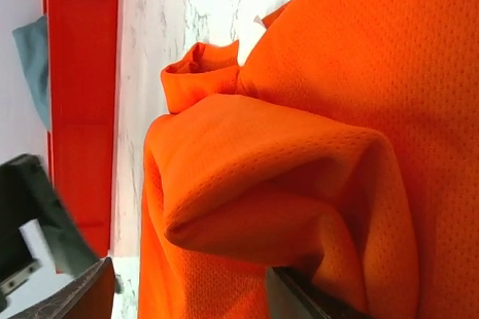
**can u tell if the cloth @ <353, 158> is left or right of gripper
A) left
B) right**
B)

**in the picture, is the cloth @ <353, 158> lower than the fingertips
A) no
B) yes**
A)

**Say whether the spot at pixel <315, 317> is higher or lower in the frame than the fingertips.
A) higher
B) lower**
B)

